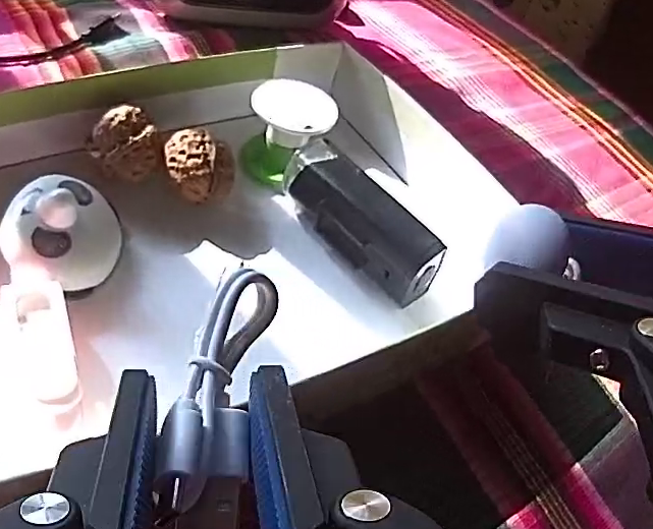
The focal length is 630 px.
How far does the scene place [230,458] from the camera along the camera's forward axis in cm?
10.9

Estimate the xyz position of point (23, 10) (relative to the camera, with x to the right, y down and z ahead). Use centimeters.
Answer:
(-16.9, -14.7, 30.8)

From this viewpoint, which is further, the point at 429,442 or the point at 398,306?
the point at 398,306

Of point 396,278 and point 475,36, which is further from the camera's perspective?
point 475,36

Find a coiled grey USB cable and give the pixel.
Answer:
[217,348]

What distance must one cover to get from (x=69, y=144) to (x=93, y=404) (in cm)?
11.5

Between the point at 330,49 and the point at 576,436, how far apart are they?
0.641 feet

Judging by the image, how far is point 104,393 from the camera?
174mm

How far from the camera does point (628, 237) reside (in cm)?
15.6

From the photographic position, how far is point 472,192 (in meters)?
0.243

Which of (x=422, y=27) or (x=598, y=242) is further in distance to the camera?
(x=422, y=27)

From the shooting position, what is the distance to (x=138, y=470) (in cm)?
8.8

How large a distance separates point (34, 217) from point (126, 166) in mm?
44

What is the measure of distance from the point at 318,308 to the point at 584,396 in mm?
109

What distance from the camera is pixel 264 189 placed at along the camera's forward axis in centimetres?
25.0

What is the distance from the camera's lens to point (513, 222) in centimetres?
15.4

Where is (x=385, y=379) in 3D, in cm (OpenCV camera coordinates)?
(1.8, 3.5, 18.7)

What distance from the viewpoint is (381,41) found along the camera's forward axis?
37.1 centimetres
